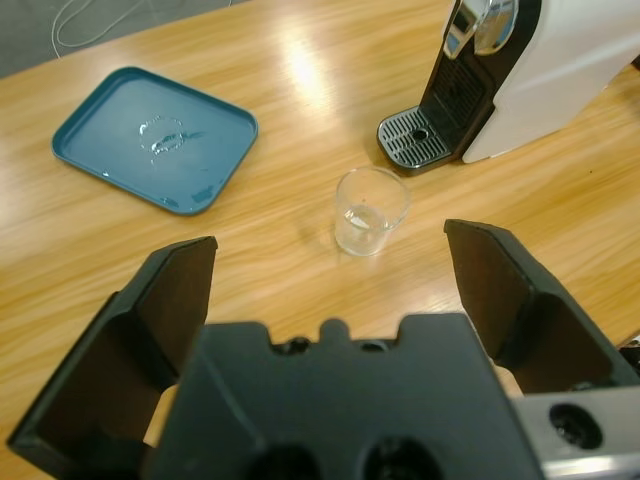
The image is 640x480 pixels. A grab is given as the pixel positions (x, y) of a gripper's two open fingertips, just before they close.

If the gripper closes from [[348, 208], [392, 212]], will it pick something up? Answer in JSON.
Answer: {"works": false, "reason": "misses"}

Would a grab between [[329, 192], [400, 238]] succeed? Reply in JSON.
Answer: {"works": true}

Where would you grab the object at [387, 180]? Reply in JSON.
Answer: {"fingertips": [[331, 192], [412, 220]]}

